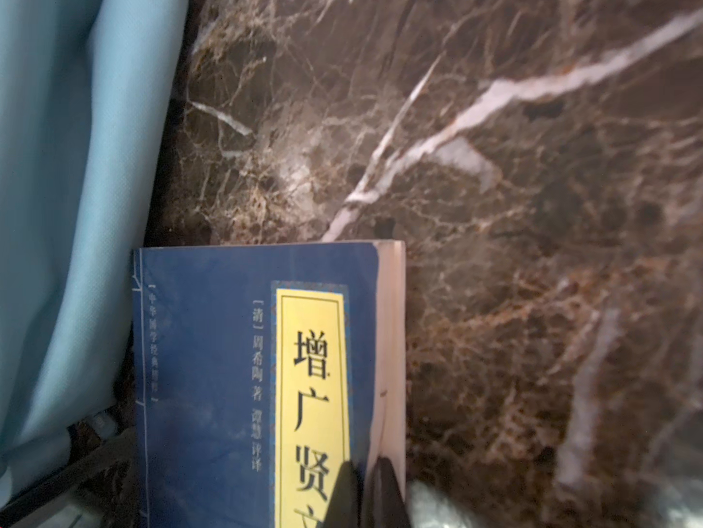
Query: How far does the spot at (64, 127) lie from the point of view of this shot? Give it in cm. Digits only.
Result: 13.6
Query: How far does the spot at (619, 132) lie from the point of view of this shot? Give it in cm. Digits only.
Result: 7.4
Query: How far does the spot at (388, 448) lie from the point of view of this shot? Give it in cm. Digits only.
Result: 9.7
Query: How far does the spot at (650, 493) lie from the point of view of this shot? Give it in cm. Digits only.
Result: 7.1
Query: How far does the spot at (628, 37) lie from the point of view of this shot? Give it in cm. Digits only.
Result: 7.4
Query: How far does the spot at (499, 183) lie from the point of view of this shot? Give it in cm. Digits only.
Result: 8.7
